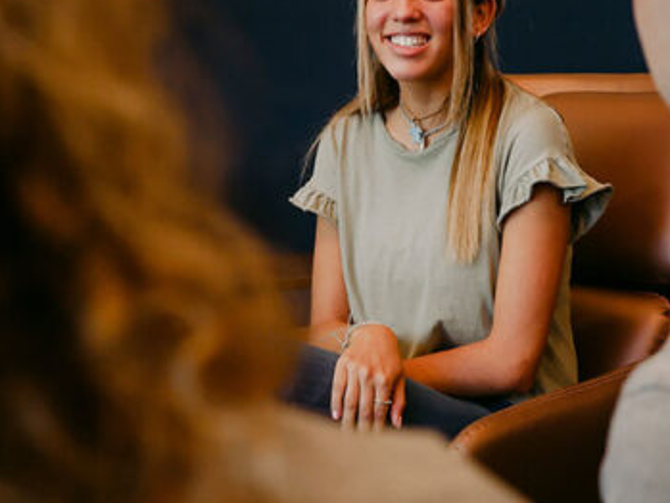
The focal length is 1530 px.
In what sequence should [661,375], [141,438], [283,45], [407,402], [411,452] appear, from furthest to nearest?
1. [283,45]
2. [407,402]
3. [661,375]
4. [411,452]
5. [141,438]

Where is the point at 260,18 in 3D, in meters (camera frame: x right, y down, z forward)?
(-0.19, -0.60, 3.99)

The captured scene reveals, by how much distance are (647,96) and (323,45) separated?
49.6 inches

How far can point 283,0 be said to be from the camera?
401 centimetres

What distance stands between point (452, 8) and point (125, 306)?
8.01 ft

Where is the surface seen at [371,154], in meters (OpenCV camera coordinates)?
(0.07, -0.19, 3.01)

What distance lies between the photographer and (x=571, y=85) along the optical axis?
329 cm

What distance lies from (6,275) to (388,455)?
0.15 metres

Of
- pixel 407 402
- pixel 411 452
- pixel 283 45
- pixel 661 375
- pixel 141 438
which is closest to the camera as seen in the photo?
pixel 141 438

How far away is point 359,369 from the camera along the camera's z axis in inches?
101

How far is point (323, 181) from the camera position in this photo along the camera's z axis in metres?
3.08

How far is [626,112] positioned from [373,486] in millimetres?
2554

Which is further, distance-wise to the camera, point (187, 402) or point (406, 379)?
point (406, 379)

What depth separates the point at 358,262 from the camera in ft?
9.84

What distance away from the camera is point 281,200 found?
4.04 metres

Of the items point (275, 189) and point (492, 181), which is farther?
point (275, 189)

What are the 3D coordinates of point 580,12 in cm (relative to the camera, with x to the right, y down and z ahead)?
(67, -65, 414)

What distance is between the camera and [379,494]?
0.48 metres

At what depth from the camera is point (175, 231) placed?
46cm

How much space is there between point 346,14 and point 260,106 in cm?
33

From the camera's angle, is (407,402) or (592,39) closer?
(407,402)

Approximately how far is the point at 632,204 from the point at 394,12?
0.57 m

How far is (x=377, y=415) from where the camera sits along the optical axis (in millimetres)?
2548
